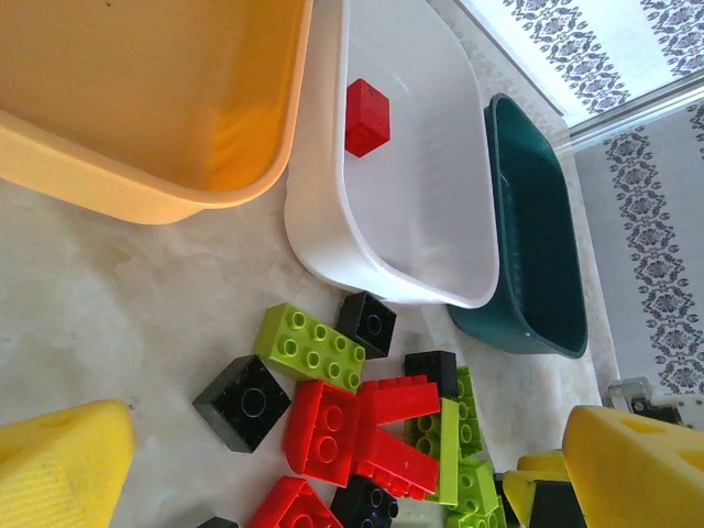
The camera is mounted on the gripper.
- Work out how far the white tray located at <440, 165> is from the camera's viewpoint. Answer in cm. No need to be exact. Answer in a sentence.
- The estimated depth of the white tray located at <440, 165> from the camera is 37 cm.
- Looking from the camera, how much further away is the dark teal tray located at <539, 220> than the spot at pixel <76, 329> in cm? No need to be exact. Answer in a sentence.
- Along the optical axis, the dark teal tray located at <539, 220> is offset behind the spot at pixel <76, 329> by 31 cm.
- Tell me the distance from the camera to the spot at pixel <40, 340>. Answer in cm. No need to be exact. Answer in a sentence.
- The picture puts the spot at pixel <40, 340> at a depth of 17 cm.
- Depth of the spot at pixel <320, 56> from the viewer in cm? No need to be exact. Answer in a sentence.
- The range from the camera to the spot at pixel <320, 56> is 26 cm.
